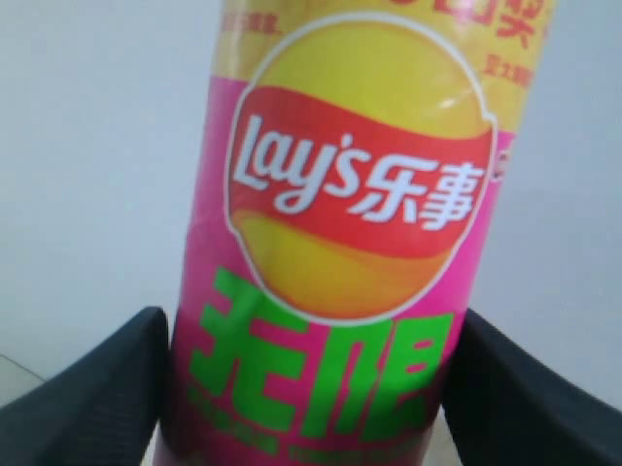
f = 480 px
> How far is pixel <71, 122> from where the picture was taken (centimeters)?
47.9
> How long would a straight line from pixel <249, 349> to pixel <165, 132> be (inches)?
14.4
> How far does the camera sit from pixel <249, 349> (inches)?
3.3
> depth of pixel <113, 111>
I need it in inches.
17.6
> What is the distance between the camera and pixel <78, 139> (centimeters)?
47.8
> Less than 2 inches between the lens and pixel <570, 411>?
no
